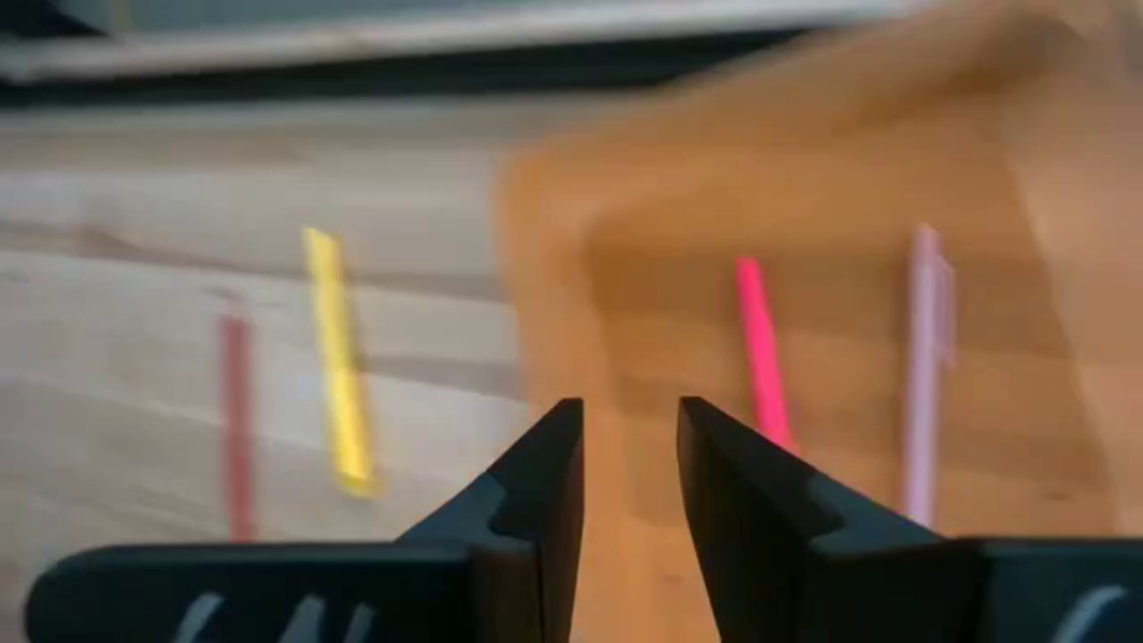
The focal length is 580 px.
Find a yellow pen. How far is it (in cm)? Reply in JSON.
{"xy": [334, 358], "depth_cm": 30.3}
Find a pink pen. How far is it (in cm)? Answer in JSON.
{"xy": [761, 349], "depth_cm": 23.2}
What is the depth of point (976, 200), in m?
0.212
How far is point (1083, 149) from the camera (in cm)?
20.0
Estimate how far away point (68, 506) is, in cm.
37.2
